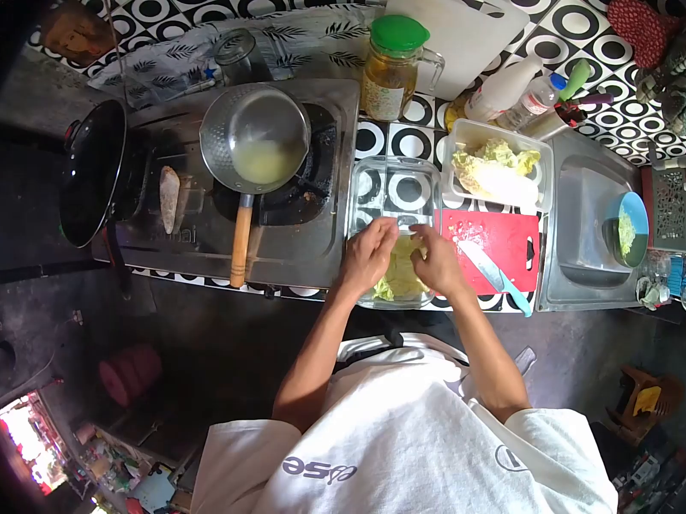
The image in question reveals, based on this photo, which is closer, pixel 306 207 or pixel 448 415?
pixel 448 415

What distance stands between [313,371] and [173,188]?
0.402 meters

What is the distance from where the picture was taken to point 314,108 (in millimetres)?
399

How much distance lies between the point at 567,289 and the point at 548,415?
44.0cm

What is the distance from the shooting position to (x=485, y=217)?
0.506 metres

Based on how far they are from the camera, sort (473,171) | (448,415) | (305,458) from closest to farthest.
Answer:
1. (305,458)
2. (448,415)
3. (473,171)

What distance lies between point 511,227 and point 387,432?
1.628 feet

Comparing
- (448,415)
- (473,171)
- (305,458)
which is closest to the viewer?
(305,458)

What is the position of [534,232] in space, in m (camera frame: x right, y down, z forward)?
(0.446, -0.060, 0.501)

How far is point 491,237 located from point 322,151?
0.391m

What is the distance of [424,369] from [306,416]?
0.194 meters

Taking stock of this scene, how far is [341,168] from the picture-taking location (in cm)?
41.4

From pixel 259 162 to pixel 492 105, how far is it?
44.2 cm

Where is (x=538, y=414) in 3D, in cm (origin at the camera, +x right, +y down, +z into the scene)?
(26.2, 22.1, 24.0)

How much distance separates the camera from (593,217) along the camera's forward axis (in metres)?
0.450

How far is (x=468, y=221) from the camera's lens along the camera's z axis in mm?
512

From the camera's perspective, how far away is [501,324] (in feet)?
4.343

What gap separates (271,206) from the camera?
1.428 ft

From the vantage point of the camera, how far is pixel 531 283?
50.9cm

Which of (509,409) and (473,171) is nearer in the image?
(509,409)

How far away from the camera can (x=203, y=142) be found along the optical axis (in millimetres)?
331

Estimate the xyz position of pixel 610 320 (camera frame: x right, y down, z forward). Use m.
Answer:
(2.099, 0.516, 1.219)
